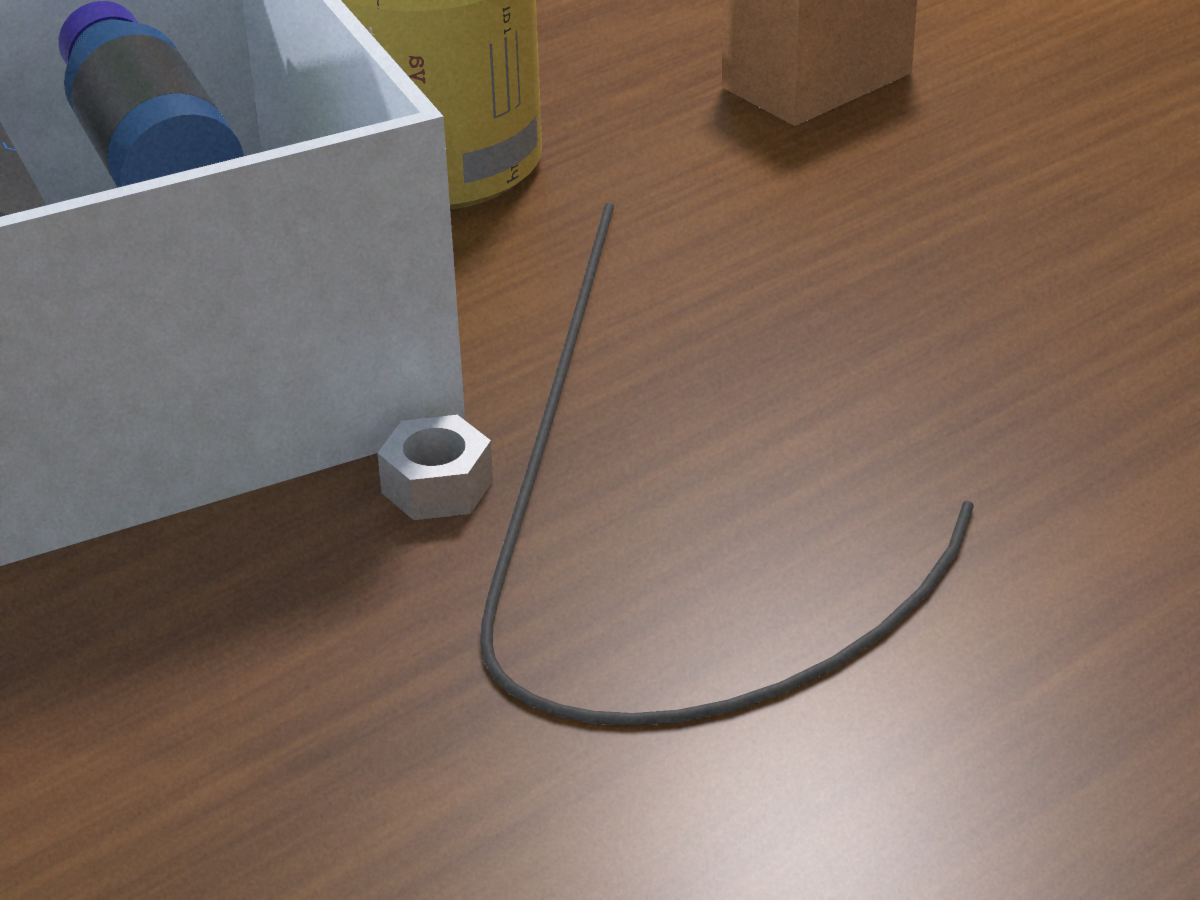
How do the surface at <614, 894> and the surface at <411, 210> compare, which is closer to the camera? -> the surface at <614, 894>
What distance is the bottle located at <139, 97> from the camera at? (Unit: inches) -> 29.2 inches
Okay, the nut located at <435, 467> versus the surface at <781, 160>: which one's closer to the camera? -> the nut located at <435, 467>
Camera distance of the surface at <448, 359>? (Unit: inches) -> 29.5 inches
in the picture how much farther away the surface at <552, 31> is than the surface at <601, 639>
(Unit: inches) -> 12.5 inches
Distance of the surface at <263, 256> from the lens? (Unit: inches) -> 27.4 inches
